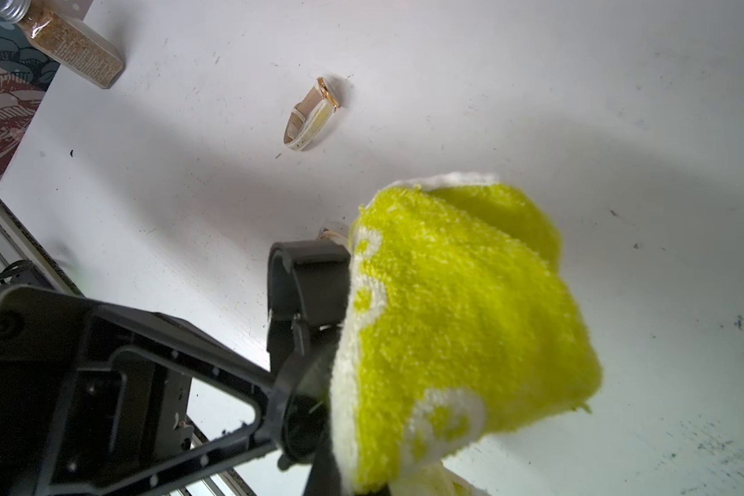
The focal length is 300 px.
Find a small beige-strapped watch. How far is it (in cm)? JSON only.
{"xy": [311, 113], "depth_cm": 30.9}
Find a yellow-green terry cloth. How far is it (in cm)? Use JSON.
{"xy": [419, 390], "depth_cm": 7.4}
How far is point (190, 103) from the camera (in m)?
0.39
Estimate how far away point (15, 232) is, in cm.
46.4
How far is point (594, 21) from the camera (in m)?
0.26
